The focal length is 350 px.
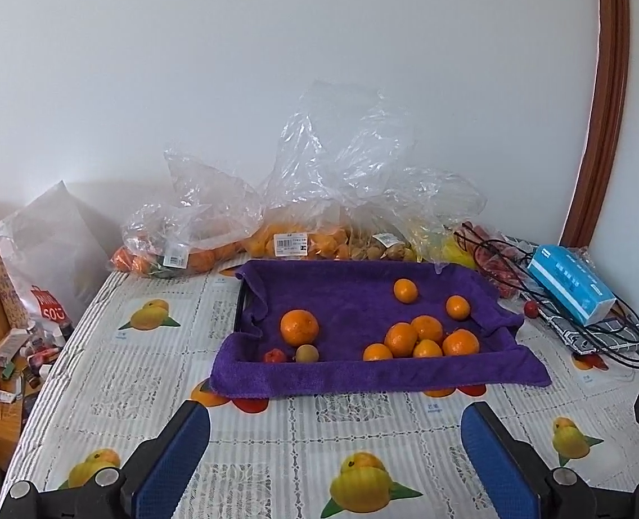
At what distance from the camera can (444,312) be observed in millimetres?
459

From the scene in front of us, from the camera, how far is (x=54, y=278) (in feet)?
1.590

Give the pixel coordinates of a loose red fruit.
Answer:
[530,310]

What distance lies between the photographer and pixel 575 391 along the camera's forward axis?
0.327 meters

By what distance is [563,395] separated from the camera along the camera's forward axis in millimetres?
324

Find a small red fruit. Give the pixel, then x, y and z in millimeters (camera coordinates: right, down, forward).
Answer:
[275, 356], at (-45, 98, 341)

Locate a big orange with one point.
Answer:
(300, 326)

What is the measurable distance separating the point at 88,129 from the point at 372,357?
65.7 centimetres

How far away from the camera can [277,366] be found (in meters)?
0.313

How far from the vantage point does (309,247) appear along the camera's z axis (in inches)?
21.62

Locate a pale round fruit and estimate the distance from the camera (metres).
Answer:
[306,353], 0.351 metres

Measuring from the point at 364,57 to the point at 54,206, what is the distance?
59.0cm

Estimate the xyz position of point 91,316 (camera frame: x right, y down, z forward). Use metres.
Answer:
(-0.328, 0.069, 0.412)

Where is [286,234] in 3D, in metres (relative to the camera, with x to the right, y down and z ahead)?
(-0.053, -0.040, 0.555)

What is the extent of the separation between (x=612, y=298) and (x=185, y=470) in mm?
622

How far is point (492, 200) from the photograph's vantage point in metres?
0.666

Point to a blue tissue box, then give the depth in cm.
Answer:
(570,286), 45.2 cm

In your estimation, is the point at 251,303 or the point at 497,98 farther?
the point at 497,98

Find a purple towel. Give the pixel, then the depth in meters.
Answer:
(342,379), 0.322 meters

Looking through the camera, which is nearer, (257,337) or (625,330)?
(257,337)

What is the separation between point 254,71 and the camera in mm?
529

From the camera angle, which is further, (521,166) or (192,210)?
(521,166)

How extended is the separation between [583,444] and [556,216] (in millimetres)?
596
